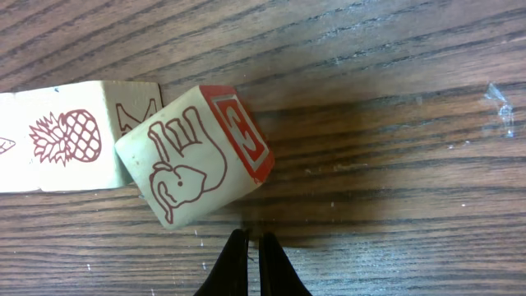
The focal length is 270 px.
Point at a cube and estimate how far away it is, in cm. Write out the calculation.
Pixel: (196, 155)
Edge pixels: (167, 106), (225, 203)
Size in pixels = √((225 − 167)² + (203 − 106)²) = 113 px
Real size ≈ 2.9 cm
Distance = focal length × real size ÷ size in pixels = 270 × 2.9 ÷ 113 = 6.9 cm
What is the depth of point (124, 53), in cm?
9.9
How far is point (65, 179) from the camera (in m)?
0.078
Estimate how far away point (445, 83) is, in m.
0.080
